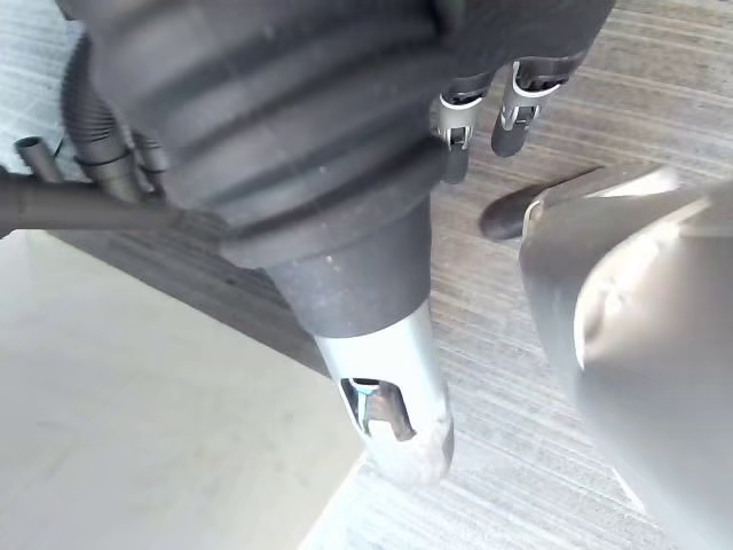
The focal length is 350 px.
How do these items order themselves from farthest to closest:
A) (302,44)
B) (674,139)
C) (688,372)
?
(674,139) > (688,372) > (302,44)

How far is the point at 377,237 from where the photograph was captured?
0.072 metres

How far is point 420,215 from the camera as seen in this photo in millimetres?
79

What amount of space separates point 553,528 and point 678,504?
704 mm

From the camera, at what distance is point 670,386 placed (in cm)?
6.9

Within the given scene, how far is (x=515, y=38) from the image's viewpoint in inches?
3.46

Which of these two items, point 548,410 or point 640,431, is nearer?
point 640,431

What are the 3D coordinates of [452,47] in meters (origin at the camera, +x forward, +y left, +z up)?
(0.066, -0.018, 0.046)

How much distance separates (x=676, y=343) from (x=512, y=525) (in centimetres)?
74.5

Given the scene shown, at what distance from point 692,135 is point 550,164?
18.3cm

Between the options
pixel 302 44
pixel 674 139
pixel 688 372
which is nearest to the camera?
pixel 302 44

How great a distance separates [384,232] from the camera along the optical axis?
71 millimetres

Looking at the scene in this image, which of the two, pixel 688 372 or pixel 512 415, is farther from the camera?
pixel 512 415

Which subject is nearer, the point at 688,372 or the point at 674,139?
the point at 688,372

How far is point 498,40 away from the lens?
0.086 metres

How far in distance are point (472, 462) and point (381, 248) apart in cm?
68.1

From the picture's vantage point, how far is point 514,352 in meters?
0.588

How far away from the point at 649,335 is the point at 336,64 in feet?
0.269

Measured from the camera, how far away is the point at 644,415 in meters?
0.073

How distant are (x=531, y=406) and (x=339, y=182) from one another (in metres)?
0.652

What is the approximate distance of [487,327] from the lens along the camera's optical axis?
1.953ft

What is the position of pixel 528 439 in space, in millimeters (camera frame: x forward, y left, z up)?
(604, -297, -263)

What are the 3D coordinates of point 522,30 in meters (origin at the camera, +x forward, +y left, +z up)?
(0.086, -0.041, 0.064)
